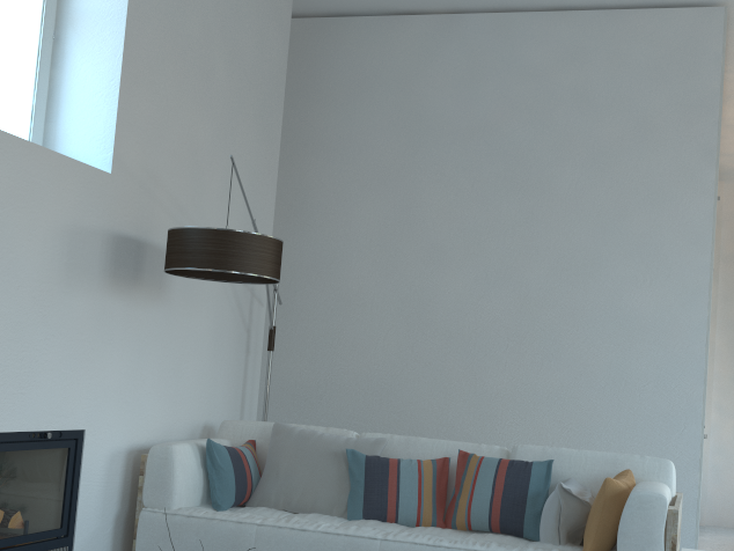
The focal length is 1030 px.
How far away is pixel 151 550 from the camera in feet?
13.8

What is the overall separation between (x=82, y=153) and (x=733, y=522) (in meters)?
7.34

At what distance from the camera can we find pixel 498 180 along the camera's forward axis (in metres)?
5.69

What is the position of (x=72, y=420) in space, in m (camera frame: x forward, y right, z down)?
(3.98, -1.13, 0.56)

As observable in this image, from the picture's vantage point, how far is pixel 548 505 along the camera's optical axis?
4.03 metres

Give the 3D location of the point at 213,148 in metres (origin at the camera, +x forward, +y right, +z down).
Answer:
(5.00, -0.74, -0.61)

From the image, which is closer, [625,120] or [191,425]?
[191,425]

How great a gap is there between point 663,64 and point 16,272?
3540 mm

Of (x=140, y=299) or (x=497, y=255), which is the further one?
(x=497, y=255)

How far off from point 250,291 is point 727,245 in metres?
5.82

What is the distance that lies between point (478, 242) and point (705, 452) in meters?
4.81

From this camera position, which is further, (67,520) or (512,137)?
(512,137)

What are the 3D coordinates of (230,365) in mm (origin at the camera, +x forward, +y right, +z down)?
(5267, -693, 459)

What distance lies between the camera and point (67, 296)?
3.93 m

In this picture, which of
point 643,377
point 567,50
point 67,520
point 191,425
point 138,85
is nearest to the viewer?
point 67,520

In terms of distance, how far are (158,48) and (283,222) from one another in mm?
1759

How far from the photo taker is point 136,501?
4.44 metres

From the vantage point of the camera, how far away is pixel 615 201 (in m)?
5.47

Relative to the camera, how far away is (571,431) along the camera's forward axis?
5389mm

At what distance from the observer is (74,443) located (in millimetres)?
4026

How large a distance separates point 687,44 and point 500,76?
3.32 ft

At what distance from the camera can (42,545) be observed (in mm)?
3839

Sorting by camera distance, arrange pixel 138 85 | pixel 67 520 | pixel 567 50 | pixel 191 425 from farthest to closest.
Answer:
pixel 567 50, pixel 191 425, pixel 138 85, pixel 67 520
